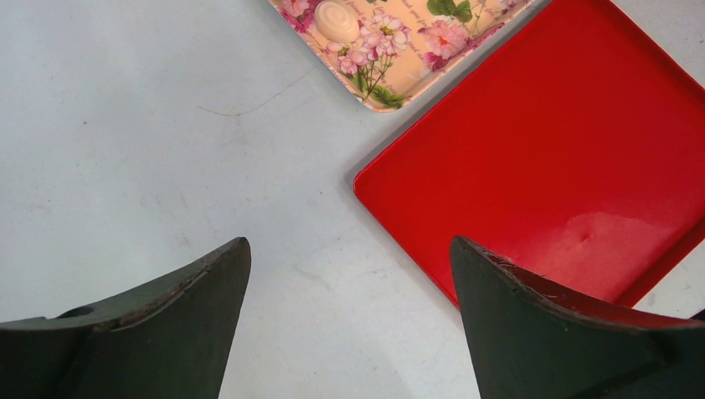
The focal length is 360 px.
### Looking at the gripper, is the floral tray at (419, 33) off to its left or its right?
Right.

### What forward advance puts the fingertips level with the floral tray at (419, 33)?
Close to 20.2 cm.

